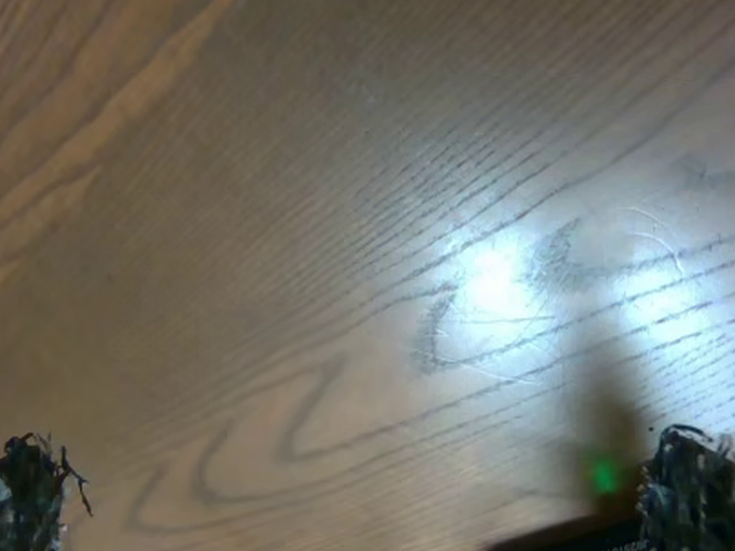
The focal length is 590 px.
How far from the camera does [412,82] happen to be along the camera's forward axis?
0.913ft

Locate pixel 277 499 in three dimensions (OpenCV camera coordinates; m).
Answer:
(-0.070, 0.174, 0.453)

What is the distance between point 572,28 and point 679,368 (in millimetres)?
192

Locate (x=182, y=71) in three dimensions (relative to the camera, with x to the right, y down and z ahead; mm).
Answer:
(-94, -103, 295)

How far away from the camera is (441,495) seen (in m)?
0.417

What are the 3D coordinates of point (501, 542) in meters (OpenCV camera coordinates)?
(0.097, 0.194, 0.431)

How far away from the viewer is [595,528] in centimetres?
40.5

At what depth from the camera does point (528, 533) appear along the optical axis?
1.380 feet

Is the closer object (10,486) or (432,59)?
(10,486)

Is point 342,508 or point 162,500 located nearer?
point 342,508

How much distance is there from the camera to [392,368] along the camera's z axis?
367mm

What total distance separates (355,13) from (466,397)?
0.750 ft

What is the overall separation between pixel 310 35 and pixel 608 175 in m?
0.155

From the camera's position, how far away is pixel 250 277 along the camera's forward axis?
35.2cm

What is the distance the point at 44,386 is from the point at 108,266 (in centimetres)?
14.2

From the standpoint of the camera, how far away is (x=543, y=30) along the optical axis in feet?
0.847

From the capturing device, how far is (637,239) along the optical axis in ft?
0.977

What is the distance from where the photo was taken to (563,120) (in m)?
0.275

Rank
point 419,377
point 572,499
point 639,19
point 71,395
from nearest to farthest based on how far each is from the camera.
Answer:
point 639,19, point 419,377, point 572,499, point 71,395

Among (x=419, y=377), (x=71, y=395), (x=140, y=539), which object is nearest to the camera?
(x=419, y=377)

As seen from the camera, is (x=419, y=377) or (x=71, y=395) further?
(x=71, y=395)

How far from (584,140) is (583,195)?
0.027 m

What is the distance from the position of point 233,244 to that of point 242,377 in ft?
0.333
